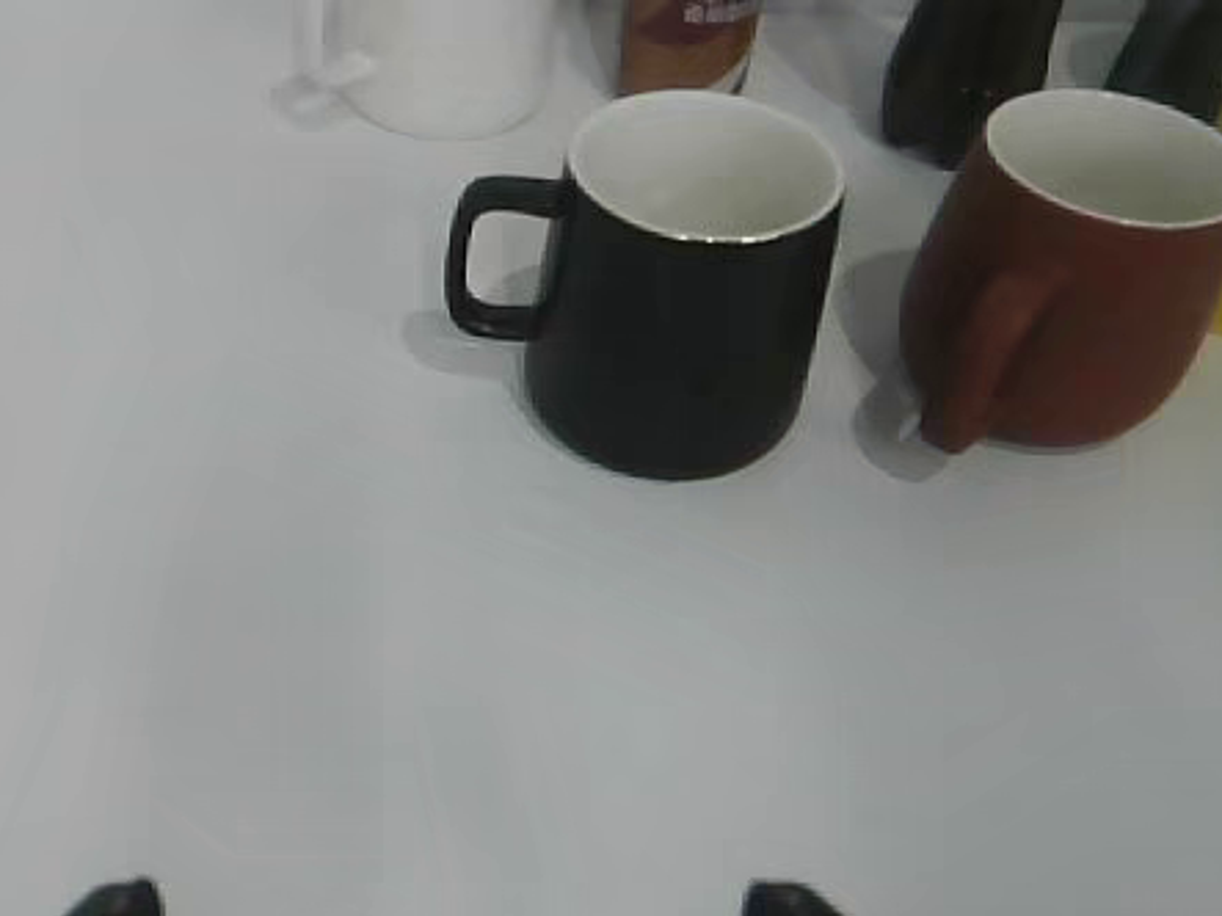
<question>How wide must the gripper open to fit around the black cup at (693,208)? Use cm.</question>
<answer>about 11.3 cm</answer>
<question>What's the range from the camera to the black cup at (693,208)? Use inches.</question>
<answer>about 17.3 in</answer>
